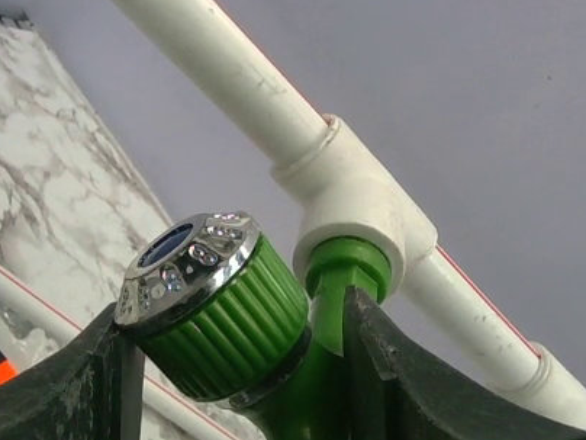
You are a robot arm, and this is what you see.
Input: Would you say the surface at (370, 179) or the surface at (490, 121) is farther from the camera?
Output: surface at (490, 121)
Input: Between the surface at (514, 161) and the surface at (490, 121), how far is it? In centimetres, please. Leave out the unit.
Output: 5.2
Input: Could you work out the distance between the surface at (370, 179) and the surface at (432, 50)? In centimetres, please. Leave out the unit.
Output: 49.7
